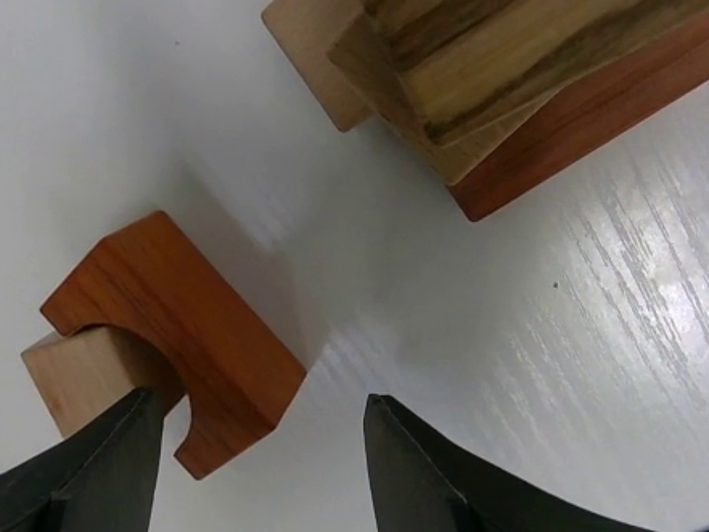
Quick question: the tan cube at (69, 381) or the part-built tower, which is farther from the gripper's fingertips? part-built tower
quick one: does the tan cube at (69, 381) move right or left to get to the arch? right
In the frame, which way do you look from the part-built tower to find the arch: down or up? down
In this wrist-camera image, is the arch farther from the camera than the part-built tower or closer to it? farther
